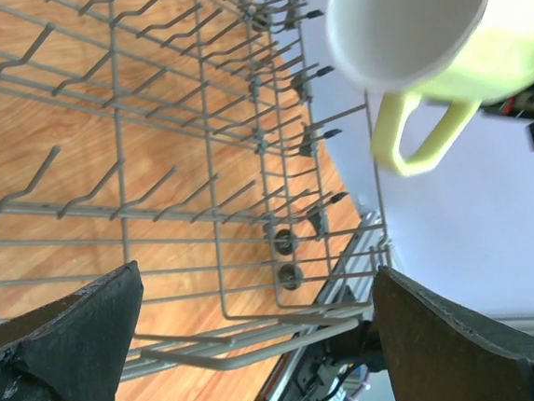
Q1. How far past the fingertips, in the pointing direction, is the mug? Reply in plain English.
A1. Measured along the approach axis, the fingertips are short of the mug by 8.7 centimetres.

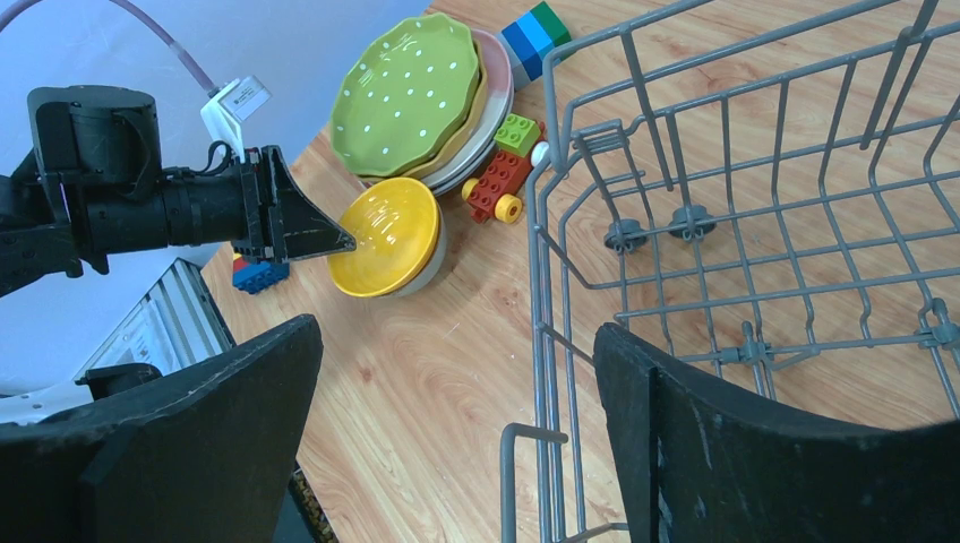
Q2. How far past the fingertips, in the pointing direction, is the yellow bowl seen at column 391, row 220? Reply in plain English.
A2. Measured along the approach axis, the fingertips are short of the yellow bowl seen at column 391, row 220 by 25.8 centimetres.

